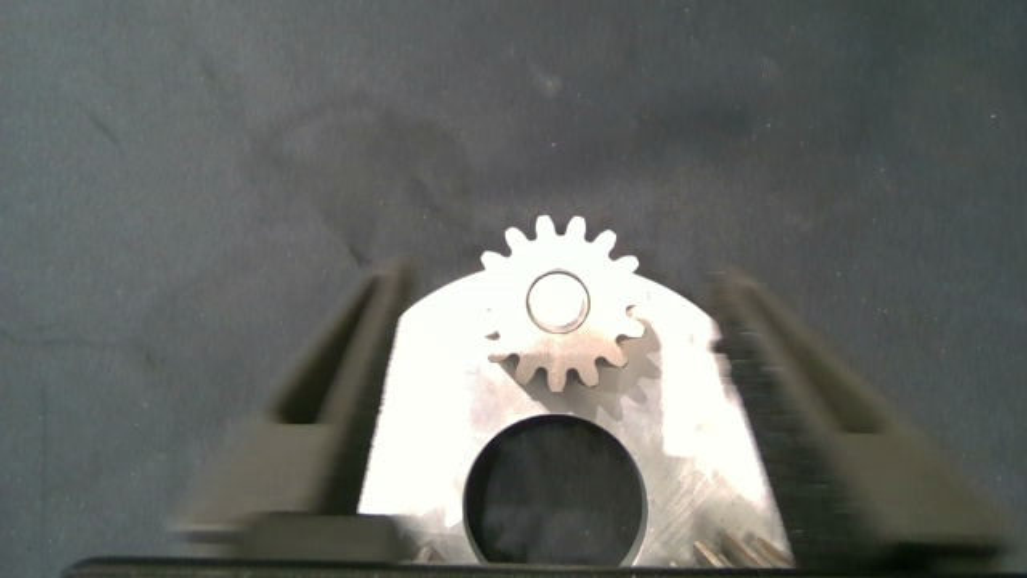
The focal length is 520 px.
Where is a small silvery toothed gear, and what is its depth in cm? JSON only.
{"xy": [562, 321], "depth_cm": 13.5}
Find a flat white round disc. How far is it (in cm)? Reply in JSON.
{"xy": [432, 386], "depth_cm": 14.2}
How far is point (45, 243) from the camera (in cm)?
16.1
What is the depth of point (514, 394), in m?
0.141
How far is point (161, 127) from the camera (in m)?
0.165
